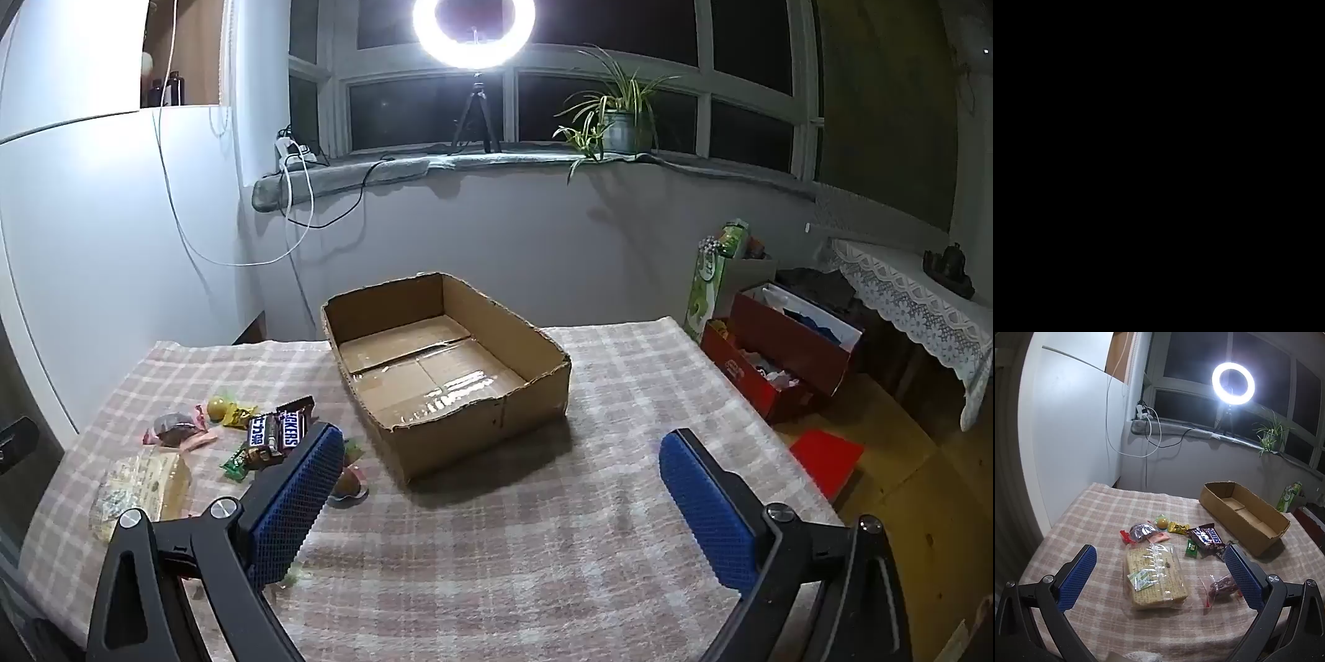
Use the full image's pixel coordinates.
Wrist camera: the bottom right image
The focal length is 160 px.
The camera sees the spot at pixel (x=1269, y=599) at a depth of 46 millimeters.
Depth-wise, of the green candy @ (x=1192, y=548) and the yellow candy @ (x=1177, y=528), the nearer is the green candy.
Looking through the camera, the round yellow jelly cup @ (x=1163, y=523) is about 344 millimeters away.
The spot at pixel (x=1144, y=553) lies at roughly 230 millimeters from the camera.
The z-distance from the camera to the spot at pixel (x=1128, y=459) is 825 millimeters.
Looking at the spot at pixel (x=1103, y=393) and the spot at pixel (x=1053, y=480), what sits nearer the lens is the spot at pixel (x=1053, y=480).
From the viewpoint of this photo, the spot at pixel (x=1105, y=433) is 526 millimeters away.
Looking through the camera, the spot at pixel (x=1063, y=439) is about 292 millimeters away.
